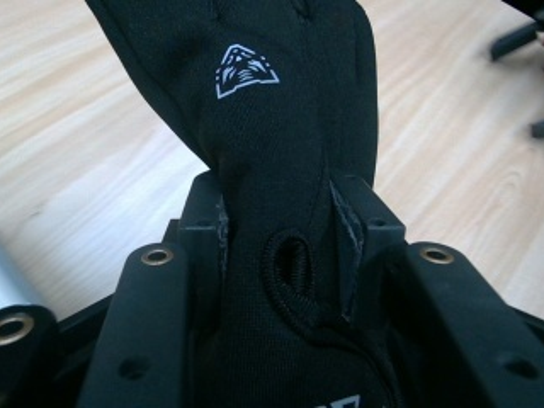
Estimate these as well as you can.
how much further back is pixel (5, 62) compared to pixel (33, 254) 6.8 cm
how much further back is pixel (29, 284) compared to pixel (267, 97) 12.2 cm
how much further back is pixel (203, 276) compared to pixel (160, 313) 2.4 cm
What depth does the camera see the small white three-cornered logo located at (245, 70) at? 9.8 cm
Estimate, in the real 3D scene, the distance from the glove located at (288, 128) to pixel (318, 352). 5.4 cm
Can you tell how far the glove located at (288, 128) is from the camera? 9.5 cm
